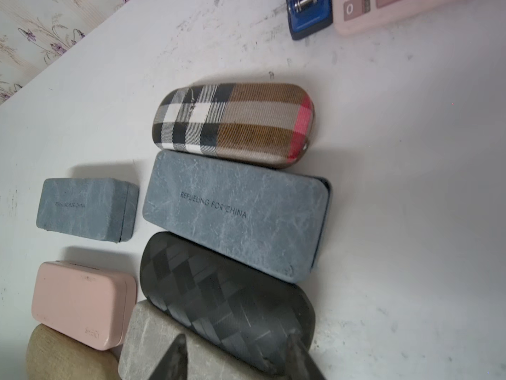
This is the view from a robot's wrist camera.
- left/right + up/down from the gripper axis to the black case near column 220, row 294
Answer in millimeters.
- left: 7 mm / down: 37 mm
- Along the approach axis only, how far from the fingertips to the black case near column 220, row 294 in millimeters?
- 64 mm
